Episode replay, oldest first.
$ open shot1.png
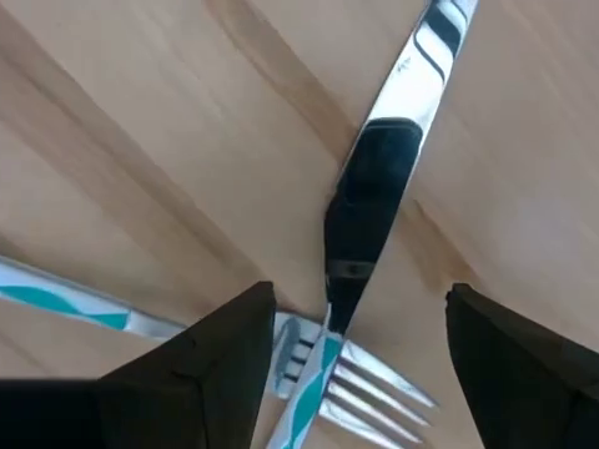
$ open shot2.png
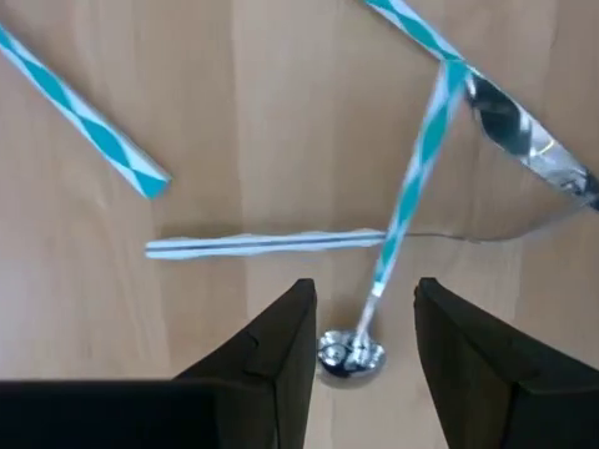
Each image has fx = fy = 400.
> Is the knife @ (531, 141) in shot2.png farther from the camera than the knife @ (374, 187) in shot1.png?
Yes
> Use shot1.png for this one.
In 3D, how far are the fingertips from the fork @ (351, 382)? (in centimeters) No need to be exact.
3
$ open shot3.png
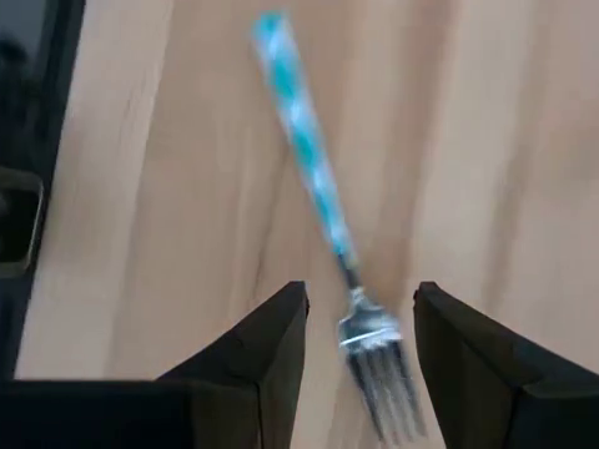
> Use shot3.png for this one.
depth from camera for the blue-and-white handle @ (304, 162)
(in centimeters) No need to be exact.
20
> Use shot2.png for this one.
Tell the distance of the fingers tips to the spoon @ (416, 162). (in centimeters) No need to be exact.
8
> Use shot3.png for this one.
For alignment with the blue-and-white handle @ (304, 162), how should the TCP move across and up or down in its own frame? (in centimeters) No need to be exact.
2 to the left, 2 up
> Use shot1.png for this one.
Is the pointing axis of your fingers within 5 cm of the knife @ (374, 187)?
Yes
